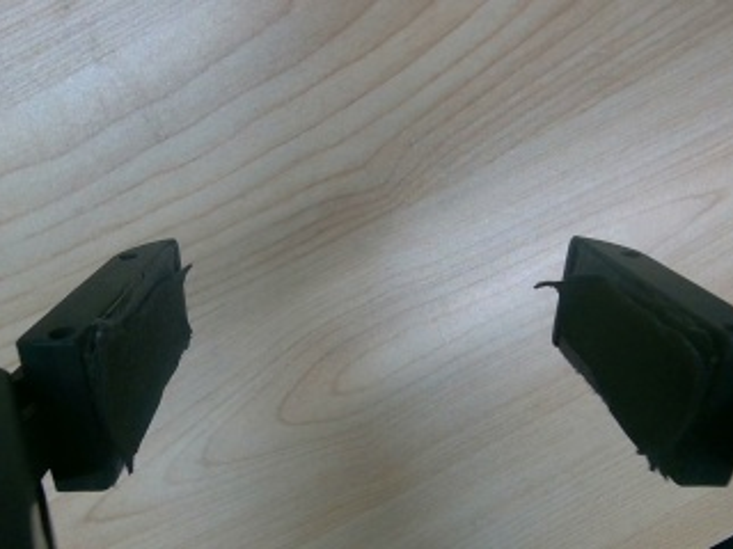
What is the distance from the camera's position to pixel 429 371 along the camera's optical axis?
0.177 m

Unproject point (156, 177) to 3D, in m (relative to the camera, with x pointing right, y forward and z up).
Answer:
(-0.067, 0.155, 0.031)

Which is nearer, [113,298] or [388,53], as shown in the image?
[113,298]

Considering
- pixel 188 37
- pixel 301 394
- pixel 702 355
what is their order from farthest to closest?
1. pixel 301 394
2. pixel 188 37
3. pixel 702 355

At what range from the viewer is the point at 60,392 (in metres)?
0.068

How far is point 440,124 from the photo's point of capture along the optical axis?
166 mm

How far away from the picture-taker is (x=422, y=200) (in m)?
0.168

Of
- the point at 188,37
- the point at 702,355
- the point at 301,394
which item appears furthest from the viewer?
the point at 301,394

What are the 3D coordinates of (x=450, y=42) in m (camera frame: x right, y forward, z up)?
(0.027, 0.163, 0.076)

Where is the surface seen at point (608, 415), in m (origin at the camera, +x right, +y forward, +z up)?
(0.089, 0.189, -0.052)

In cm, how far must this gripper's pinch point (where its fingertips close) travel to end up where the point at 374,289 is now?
5.8

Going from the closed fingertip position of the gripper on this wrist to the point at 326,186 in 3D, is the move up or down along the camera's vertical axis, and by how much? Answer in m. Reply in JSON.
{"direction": "up", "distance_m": 0.031}

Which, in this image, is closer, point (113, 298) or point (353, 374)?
point (113, 298)

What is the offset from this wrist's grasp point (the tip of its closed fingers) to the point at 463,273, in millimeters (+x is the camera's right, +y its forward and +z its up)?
(30, 62, 2)

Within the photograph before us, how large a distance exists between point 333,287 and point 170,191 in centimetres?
6.1

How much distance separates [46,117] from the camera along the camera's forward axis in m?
0.149

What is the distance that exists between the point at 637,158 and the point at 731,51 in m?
0.048

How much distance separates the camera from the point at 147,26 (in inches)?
5.88

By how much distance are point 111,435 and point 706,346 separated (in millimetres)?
86

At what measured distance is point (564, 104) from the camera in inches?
6.73

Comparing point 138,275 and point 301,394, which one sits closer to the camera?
point 138,275

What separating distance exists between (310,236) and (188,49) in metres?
0.070

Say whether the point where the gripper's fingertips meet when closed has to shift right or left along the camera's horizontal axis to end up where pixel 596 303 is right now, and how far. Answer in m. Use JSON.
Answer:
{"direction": "right", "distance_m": 0.040}

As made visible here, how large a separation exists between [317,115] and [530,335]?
0.106m

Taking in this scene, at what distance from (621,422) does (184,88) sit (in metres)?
0.147

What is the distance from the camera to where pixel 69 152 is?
15.1 centimetres

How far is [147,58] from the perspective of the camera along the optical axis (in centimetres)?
15.0
